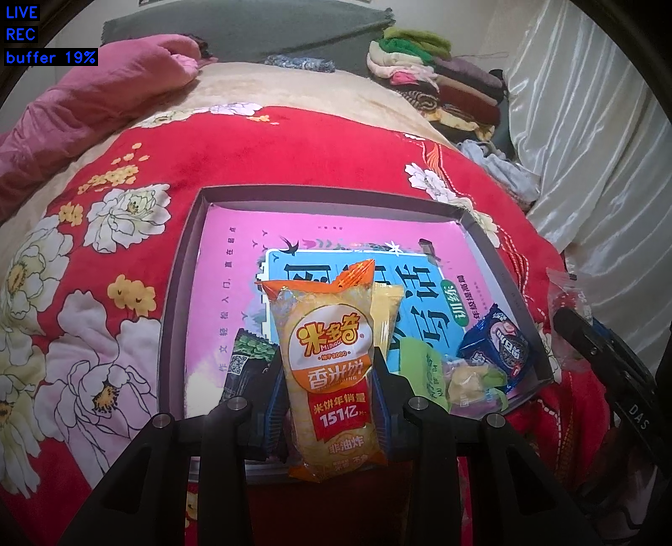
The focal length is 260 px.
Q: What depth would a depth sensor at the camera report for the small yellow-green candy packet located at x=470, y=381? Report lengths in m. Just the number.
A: 0.148
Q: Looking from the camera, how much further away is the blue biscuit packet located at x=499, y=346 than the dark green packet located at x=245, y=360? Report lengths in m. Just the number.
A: 0.041
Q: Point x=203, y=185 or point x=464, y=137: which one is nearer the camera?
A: point x=203, y=185
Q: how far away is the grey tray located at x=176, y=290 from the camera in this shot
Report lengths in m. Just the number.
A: 0.151
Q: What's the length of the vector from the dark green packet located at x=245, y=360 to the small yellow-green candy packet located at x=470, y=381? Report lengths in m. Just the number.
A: 0.143
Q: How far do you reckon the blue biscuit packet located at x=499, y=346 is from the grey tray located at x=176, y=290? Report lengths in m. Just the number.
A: 0.245
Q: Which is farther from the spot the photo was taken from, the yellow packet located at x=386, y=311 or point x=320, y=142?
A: point x=320, y=142
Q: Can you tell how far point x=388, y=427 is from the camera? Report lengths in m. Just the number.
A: 0.071
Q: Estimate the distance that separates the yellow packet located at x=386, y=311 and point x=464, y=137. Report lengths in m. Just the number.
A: 1.677
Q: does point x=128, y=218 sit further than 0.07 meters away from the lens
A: Yes.
